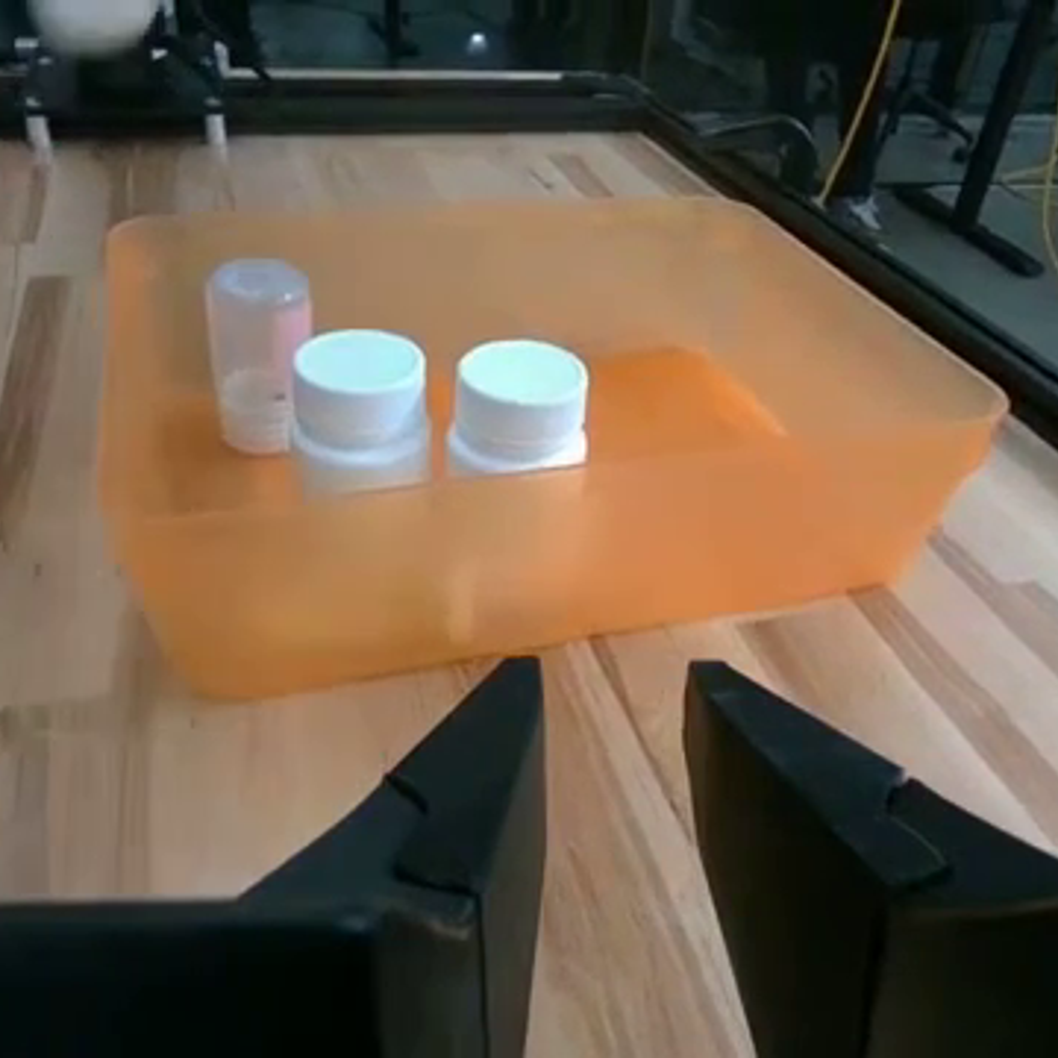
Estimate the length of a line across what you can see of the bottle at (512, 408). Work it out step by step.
Physical size ≈ 3.4 cm
Edge pixels: (456, 408), (583, 408)
Size in pixels = 583 - 456 = 127 px
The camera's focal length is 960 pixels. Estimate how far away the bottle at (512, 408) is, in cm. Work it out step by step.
Distance = focal length · physical size / size in pixels = 960 · 3.4 / 127 = 25.7 cm
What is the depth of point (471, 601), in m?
0.253
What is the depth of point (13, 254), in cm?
46.3
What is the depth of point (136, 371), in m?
0.306
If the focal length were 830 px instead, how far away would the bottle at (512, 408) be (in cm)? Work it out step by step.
Distance = focal length · physical size / size in pixels = 830 · 3.4 / 127 = 22.2 cm
